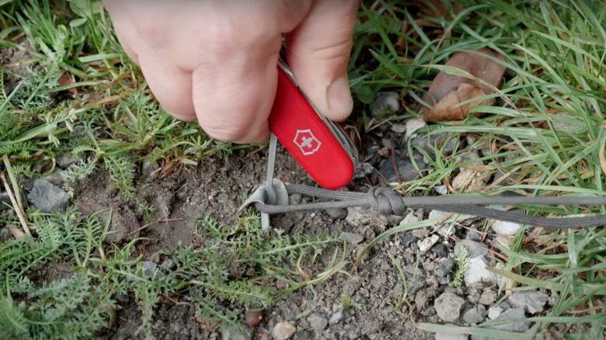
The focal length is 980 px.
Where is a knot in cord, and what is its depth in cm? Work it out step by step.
Location: (386, 201)
Opposite edges: (368, 191), (405, 211)
Apparent size = √((405 − 368)² + (211 − 191)²) = 42 px
Actual size ≈ 2.3 cm
Distance from the camera = focal length × actual size ÷ apparent size = 980 × 2.3 ÷ 42 = 53.7 cm
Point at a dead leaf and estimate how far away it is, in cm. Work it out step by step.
Location: (463, 85)
Opposite edges: (425, 119), (499, 53)
Apparent size = √((499 − 425)² + (119 − 53)²) = 99 px
Actual size ≈ 6.3 cm
Distance from the camera = focal length × actual size ÷ apparent size = 980 × 6.3 ÷ 99 = 62.4 cm
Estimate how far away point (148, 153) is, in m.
0.599
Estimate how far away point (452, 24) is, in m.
0.644
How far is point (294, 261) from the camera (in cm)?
55.8
